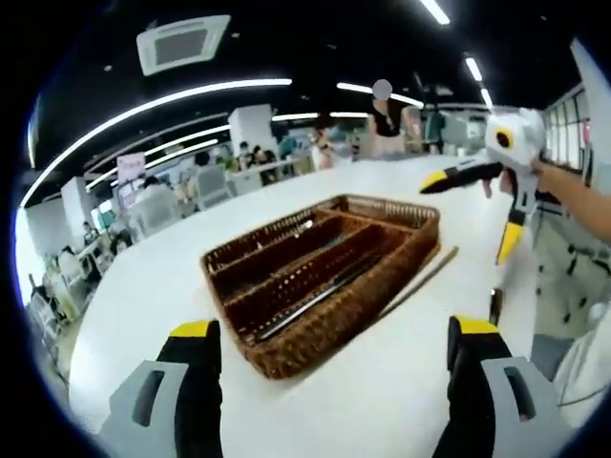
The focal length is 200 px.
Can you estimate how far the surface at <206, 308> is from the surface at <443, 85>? 5346 mm.
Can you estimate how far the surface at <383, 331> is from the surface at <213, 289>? 197 mm.
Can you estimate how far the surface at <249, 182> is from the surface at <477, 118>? 5124 mm.
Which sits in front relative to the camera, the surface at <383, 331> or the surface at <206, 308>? The surface at <383, 331>.
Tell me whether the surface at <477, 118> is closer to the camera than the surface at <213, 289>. No.
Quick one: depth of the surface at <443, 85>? 3065 mm.
